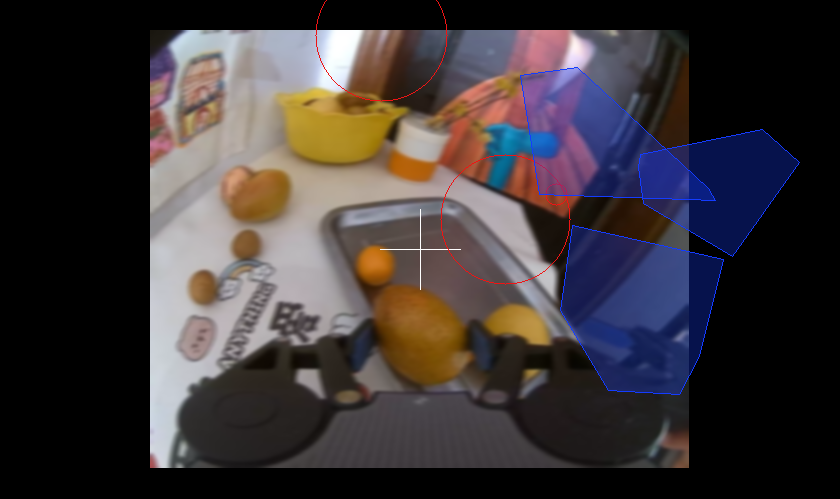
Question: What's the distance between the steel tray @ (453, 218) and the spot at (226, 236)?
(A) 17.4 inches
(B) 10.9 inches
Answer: (B)

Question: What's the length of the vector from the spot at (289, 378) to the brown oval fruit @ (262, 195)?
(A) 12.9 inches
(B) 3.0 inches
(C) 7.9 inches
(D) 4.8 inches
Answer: (C)

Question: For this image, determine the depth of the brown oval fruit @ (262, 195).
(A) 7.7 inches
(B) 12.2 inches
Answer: (A)

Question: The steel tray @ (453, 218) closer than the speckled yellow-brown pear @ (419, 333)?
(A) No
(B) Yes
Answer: (A)

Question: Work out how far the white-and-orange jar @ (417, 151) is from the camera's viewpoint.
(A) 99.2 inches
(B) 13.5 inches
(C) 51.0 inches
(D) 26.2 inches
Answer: (B)

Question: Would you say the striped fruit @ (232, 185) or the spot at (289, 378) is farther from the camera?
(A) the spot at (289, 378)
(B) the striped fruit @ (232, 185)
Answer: (B)

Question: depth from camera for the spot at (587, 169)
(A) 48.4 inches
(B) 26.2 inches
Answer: (B)

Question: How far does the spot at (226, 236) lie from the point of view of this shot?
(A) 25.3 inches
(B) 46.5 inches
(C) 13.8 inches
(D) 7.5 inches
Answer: (D)

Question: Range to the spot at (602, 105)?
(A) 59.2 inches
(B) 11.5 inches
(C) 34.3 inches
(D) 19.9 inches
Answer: (D)

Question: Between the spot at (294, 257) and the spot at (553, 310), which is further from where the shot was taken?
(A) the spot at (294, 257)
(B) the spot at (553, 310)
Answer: (B)

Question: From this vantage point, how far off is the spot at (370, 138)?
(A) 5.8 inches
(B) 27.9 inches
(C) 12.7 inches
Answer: (C)

